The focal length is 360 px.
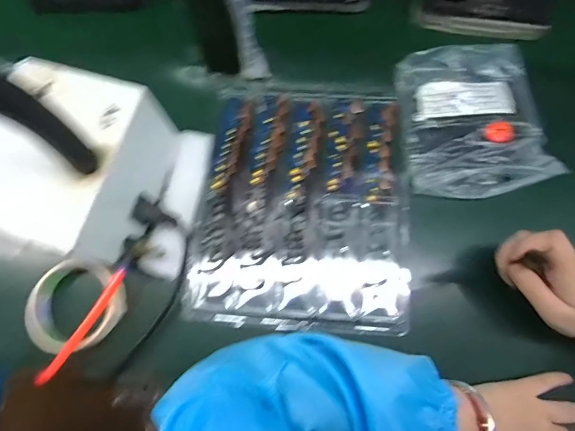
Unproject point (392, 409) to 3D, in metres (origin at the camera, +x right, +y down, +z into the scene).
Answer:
(0.079, 0.145, 0.267)

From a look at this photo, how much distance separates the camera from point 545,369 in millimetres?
340

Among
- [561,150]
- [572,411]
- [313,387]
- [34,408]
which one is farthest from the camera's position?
[561,150]

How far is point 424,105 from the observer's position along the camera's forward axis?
391 mm

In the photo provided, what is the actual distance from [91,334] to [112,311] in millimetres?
26

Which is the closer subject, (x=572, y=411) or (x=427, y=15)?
(x=572, y=411)

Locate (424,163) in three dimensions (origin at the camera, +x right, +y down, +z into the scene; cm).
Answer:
(14.8, -5.6, 38.6)

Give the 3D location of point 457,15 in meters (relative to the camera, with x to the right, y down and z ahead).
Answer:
(0.207, -0.243, 0.434)

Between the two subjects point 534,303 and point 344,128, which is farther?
point 344,128

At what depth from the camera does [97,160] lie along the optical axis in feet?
0.976

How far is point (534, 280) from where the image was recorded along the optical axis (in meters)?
0.294

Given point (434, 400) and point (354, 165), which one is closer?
point (434, 400)

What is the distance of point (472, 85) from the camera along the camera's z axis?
0.393 meters

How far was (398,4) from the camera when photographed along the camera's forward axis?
45.4 centimetres

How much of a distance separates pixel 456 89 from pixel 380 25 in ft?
0.505

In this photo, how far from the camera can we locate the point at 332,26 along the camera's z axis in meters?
0.517

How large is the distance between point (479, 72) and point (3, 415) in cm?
82.0

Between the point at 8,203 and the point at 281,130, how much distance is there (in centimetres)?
26.3

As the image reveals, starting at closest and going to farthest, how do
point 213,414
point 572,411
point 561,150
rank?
1. point 213,414
2. point 572,411
3. point 561,150

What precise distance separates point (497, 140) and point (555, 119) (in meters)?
0.576

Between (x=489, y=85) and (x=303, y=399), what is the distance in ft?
1.221

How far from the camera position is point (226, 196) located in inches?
15.14

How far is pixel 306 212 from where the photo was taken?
380mm
